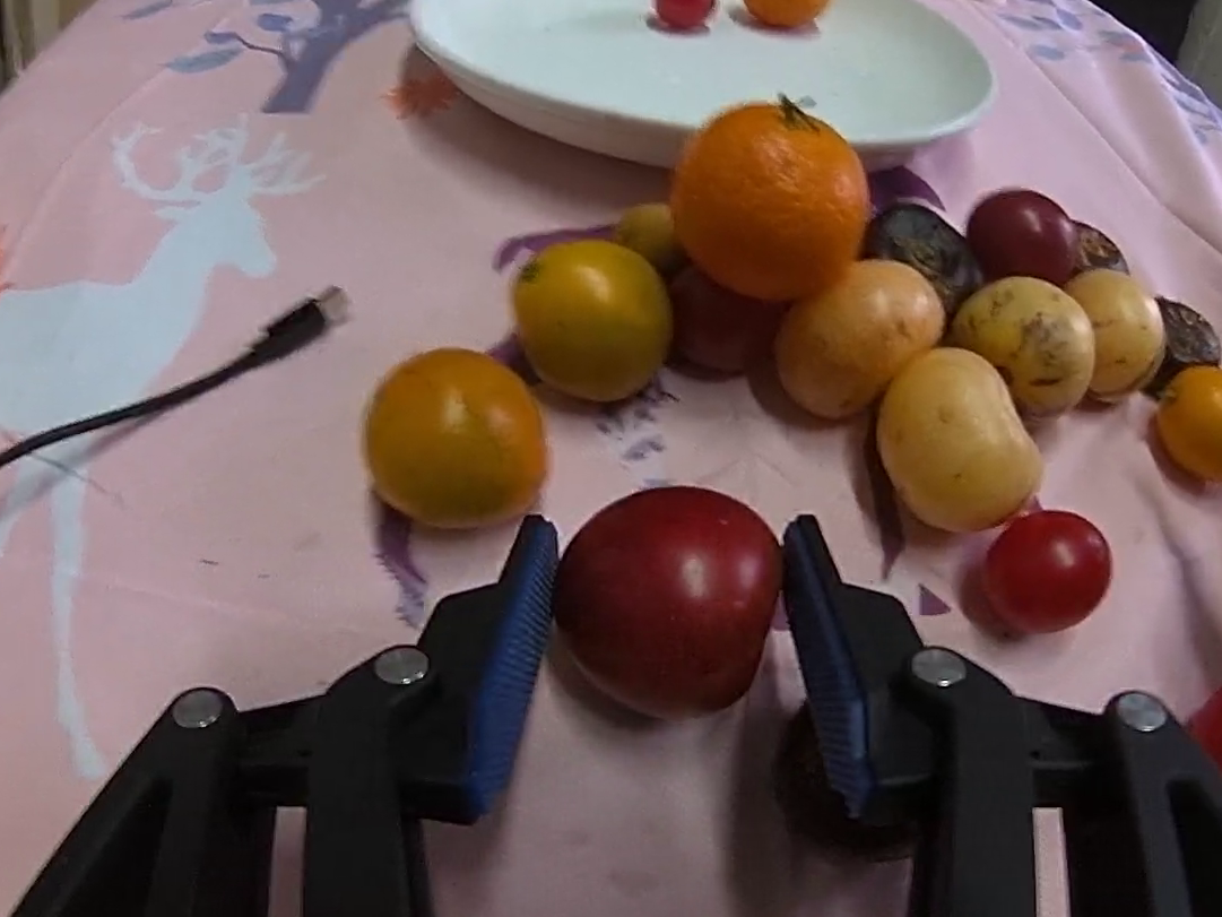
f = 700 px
If someone said the big orange at pixel x=768, y=189 is to the right of the red tomato at pixel x=1050, y=561 in this photo, would they be right?
no

Printing this photo line by line beginning at the top, would the big orange at pixel x=768, y=189 start printing later than the red tomato at pixel x=1050, y=561?
no

Which arrow key, right or left, moves a cursor on this image from the red tomato at pixel x=1050, y=561 toward the big orange at pixel x=768, y=189?
left

